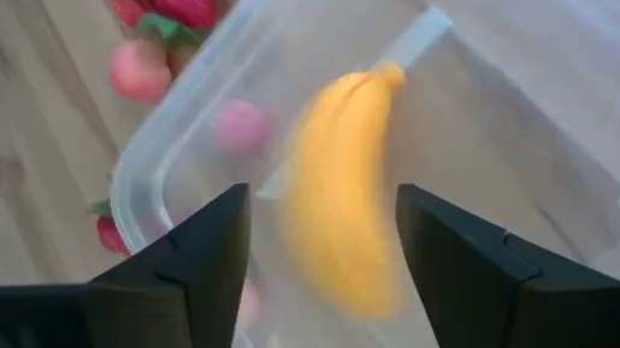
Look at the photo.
If the red fruit at (184, 0) were pushed to the left in the image, would it end up nearer the photo's centre?
A) yes
B) no
B) no
If a laser pointer's dot moved from the red fruit at (184, 0) to the banana on a screen displaying this picture, would it travel right or left?
A) right
B) left
A) right
Which is nearer to bumping into the bottom border of the picture: the red fruit at (184, 0) or the banana?
A) the banana
B) the red fruit
A) the banana
Filling the blank in 'the banana is to the ___ of the small pink fruit at (142, 76)', which word makes it true, right or left?
A) left
B) right
B) right
